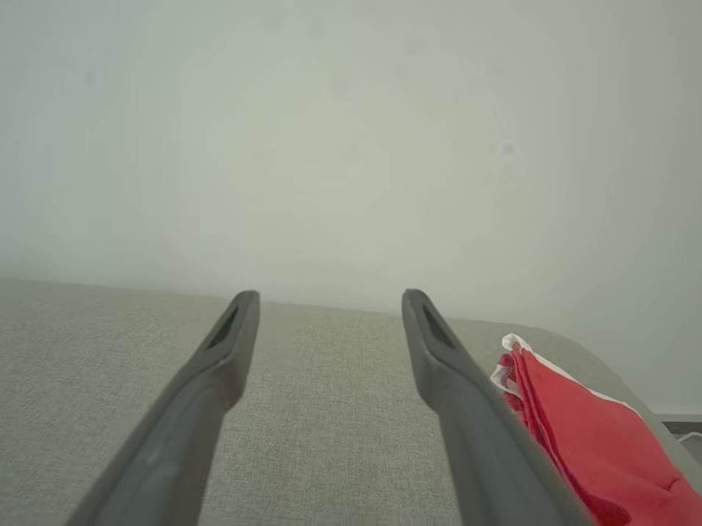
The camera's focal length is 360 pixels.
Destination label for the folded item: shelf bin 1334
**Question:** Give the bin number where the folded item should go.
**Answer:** bin 1334

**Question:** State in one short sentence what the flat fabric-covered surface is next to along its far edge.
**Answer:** The fabric-covered surface is next to a plain, pale wall.

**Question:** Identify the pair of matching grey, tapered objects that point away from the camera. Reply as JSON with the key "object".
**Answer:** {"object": "gripper fingers"}

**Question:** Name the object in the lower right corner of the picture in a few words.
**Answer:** folded red cloth with white edging

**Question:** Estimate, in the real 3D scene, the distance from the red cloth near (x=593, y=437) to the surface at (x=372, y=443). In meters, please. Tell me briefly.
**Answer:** About 0.145 m, straight-line.

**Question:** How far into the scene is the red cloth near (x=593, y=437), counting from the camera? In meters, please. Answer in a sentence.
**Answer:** I'd estimate 0.235 m.

